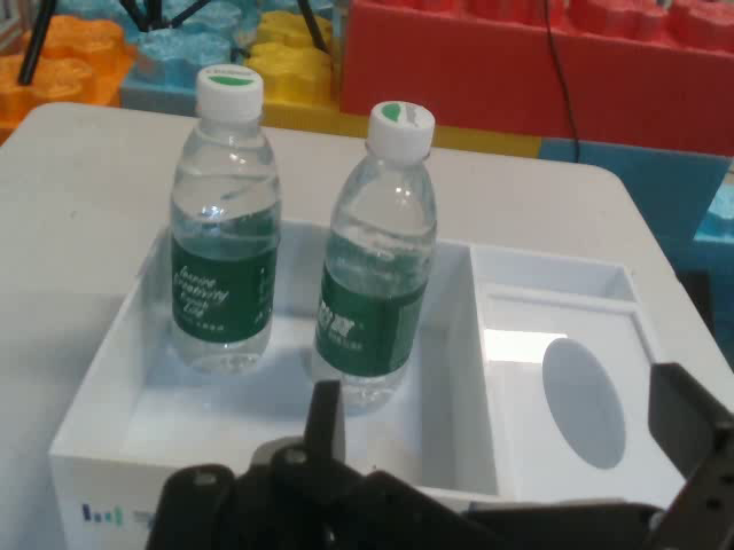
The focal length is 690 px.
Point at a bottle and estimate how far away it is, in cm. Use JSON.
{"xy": [225, 195], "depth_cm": 35.5}
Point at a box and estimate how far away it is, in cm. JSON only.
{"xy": [470, 432], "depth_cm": 37.4}
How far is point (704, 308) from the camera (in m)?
1.136
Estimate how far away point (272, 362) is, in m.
0.451
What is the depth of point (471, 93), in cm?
97.4
